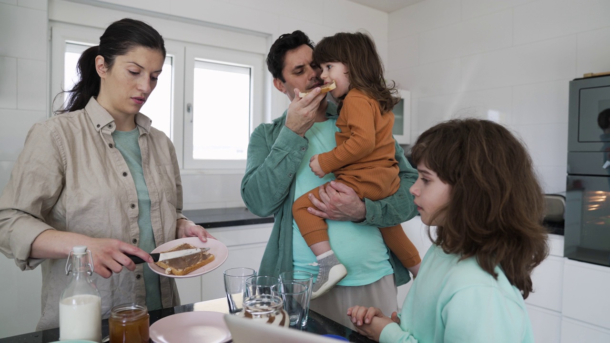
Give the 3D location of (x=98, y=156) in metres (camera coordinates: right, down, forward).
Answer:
(-0.59, -0.04, 1.22)

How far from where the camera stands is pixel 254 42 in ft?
10.2

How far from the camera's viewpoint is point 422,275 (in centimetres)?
98

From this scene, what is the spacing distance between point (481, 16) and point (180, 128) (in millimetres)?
2289

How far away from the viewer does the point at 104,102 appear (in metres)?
1.29

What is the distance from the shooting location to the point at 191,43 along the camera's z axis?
9.42 feet

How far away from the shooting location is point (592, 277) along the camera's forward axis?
2037mm

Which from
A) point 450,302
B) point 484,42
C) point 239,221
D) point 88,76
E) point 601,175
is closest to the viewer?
point 450,302

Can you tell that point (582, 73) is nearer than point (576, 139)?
No

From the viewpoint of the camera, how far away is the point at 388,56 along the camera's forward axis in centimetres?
388

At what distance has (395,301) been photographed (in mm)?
1437

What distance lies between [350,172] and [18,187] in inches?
38.1

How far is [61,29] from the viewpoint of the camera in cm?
242

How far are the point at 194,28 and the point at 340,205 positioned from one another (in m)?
2.00

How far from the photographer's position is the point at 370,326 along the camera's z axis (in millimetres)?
1015

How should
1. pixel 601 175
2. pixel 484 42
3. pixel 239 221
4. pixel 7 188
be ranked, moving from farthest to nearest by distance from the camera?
1. pixel 484 42
2. pixel 239 221
3. pixel 601 175
4. pixel 7 188

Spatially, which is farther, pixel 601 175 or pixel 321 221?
pixel 601 175

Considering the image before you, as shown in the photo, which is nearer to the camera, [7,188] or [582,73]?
[7,188]

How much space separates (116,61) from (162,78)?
5.41 feet

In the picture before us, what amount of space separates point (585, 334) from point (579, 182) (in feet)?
2.41

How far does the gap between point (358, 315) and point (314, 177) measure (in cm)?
60

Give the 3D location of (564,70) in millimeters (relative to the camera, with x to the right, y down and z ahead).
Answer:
(1605, -623, 2654)

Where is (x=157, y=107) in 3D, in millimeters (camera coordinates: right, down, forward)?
(-971, -422, 2826)
